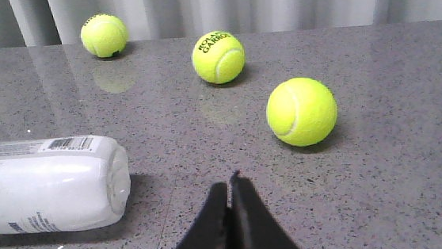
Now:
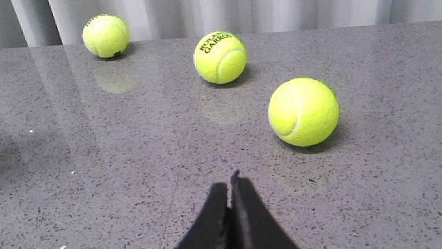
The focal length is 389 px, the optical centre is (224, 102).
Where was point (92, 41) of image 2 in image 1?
[90, 41]
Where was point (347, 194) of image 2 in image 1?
[345, 194]
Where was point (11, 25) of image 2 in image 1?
[9, 25]
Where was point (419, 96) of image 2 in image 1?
[417, 96]
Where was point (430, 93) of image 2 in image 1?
[429, 92]
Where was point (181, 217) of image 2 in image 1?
[179, 217]
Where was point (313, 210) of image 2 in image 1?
[311, 210]
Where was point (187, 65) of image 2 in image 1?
[185, 65]
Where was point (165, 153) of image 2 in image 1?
[164, 153]
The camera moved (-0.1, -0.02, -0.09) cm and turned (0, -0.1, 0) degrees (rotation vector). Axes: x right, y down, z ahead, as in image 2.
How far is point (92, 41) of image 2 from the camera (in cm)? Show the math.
Match in image 1: (90, 41)
Lens distortion: small
With the camera's turn undone = (90, 41) rotated by (0, 0.1, 0) degrees = (91, 41)
Disparity in x = 91 - 92 = -1 px, too small to triangulate
Depth by eye ≈ 58.6 cm
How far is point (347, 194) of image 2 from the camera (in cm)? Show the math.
Match in image 1: (345, 194)
Lens distortion: small
With the camera's turn undone = (345, 194) rotated by (0, 0.1, 0) degrees = (346, 194)
Disparity in x = 346 - 347 = -1 px, too small to triangulate
Depth by eye ≈ 32.9 cm
